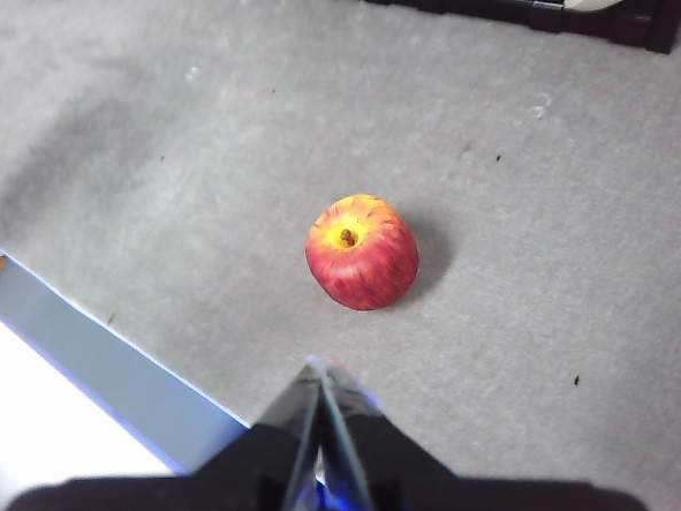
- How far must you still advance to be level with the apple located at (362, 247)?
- 0.18 metres
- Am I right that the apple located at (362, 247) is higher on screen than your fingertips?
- Yes
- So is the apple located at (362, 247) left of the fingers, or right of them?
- Right
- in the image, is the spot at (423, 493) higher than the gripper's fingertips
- No
